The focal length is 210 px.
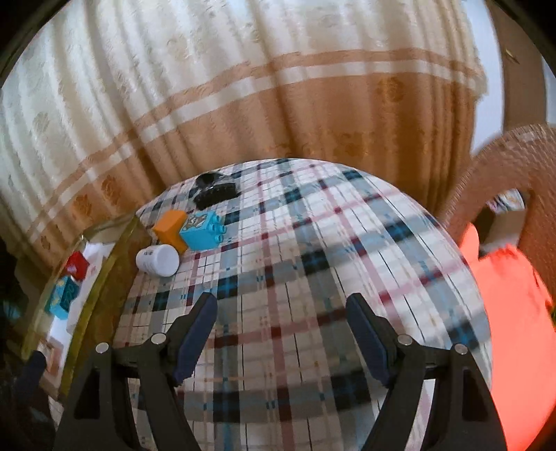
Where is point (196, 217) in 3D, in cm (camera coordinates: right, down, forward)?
(-9.8, -2.6, 23.5)

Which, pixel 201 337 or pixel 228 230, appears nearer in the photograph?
pixel 201 337

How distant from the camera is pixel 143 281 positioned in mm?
227

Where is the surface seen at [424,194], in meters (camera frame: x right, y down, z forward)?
(0.423, -0.131, 0.513)

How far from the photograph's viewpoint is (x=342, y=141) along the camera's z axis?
49.0 cm

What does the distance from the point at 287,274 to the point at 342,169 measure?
0.169 m

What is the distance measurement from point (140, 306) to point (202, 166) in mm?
320

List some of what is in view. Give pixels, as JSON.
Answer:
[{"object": "tray", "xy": [104, 263]}]

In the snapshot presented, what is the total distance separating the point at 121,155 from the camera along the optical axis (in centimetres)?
37.6

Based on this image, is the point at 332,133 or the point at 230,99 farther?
the point at 332,133

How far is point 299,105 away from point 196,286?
375 millimetres

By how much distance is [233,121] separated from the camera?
0.364m

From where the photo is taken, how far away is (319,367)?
11.7cm

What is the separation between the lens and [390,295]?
5.29 inches

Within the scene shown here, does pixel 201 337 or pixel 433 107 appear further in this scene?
pixel 433 107

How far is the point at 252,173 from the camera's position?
1.082 feet

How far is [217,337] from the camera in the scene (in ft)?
0.504

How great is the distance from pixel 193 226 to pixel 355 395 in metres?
0.217
